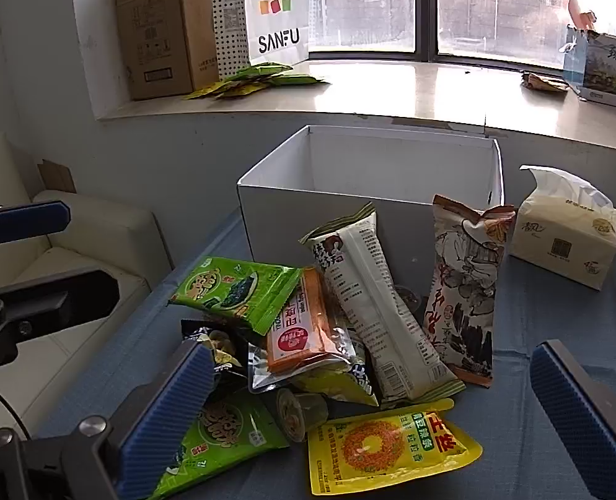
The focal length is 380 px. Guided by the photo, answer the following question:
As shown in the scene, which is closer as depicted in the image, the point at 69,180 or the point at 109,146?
the point at 109,146

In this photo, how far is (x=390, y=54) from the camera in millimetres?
992

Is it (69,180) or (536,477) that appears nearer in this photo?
(536,477)

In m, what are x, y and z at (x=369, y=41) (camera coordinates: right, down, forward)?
(0.166, -0.629, 1.018)

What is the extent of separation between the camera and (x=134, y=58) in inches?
33.45

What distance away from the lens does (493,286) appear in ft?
1.044

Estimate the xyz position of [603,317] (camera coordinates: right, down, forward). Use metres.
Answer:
(0.334, 0.083, 0.336)

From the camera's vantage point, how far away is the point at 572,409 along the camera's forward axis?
72 mm

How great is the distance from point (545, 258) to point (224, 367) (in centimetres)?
38.7

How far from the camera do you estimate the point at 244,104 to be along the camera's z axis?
0.697 m

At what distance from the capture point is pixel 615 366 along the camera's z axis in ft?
0.930

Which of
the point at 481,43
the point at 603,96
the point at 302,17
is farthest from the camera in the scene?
the point at 302,17

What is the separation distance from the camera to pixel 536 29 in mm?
774

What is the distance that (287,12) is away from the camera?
36.32 inches

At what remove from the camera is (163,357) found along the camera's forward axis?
0.392m

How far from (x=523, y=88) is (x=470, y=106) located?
24.4cm

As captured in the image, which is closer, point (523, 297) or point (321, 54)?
point (523, 297)

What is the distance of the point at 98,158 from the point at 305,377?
93.1 cm

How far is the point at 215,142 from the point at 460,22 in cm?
74.7

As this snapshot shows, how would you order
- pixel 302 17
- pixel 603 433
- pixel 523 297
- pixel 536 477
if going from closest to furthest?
pixel 603 433
pixel 536 477
pixel 523 297
pixel 302 17

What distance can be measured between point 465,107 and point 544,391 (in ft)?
1.924

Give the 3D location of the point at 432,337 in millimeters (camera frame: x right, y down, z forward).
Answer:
(109, 80, 323)

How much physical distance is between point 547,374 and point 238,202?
74.6cm
